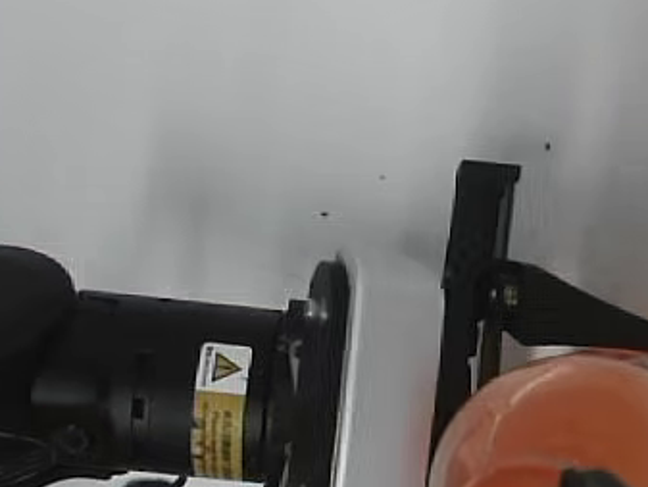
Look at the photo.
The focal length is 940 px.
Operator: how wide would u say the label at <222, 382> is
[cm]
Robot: 1.5 cm
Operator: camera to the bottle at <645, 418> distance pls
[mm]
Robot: 176 mm
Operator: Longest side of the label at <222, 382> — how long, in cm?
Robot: 4.1 cm
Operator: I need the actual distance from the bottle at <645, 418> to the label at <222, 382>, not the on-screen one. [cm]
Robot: 13.2 cm
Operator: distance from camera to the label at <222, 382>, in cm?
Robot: 26.8 cm
